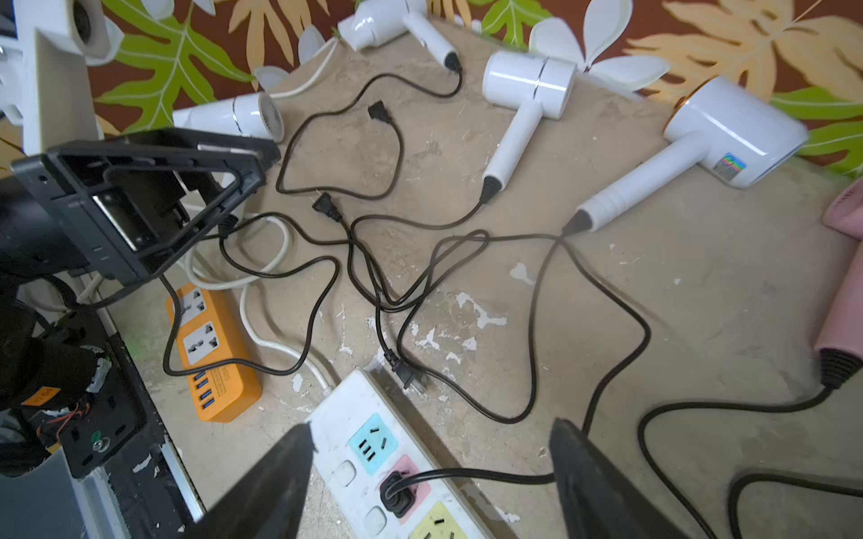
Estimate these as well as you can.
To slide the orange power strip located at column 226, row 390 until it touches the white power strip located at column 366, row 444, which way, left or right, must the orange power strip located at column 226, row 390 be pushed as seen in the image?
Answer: right
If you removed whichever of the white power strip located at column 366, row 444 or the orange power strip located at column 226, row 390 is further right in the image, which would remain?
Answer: the orange power strip
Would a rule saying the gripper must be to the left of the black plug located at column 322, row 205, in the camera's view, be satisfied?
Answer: no
